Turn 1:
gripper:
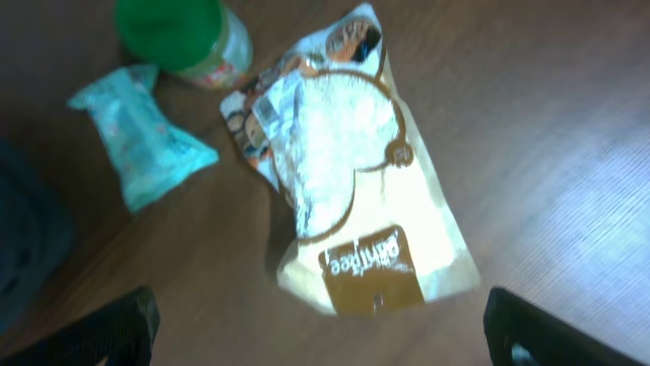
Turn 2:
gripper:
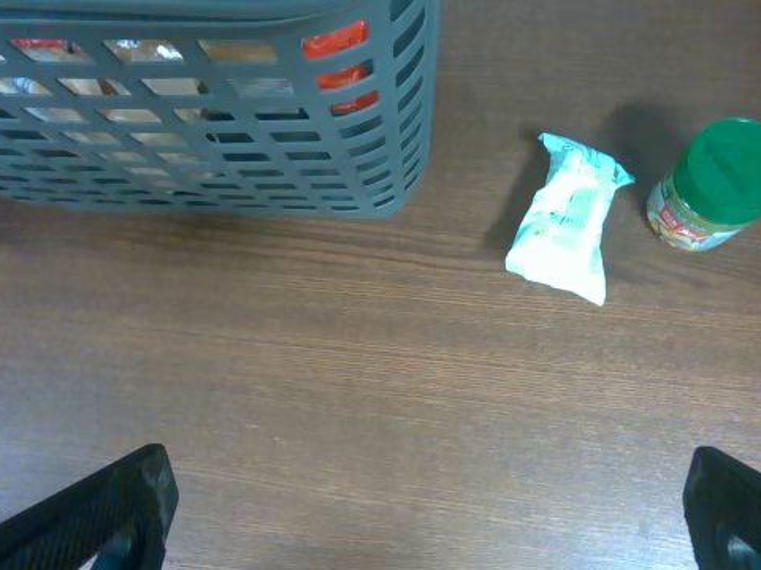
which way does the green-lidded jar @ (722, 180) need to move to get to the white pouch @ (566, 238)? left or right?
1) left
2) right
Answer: 1
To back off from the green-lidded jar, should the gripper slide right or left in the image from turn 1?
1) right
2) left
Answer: 1
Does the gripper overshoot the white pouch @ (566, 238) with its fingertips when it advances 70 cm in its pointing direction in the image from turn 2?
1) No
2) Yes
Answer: 2
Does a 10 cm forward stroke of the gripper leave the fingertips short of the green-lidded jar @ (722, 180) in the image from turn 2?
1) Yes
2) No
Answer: 1
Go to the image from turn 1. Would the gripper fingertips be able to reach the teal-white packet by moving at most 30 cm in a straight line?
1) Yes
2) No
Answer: 1
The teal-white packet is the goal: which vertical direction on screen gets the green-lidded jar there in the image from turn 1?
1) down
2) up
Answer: 1
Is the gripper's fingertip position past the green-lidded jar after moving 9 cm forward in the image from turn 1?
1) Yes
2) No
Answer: 2
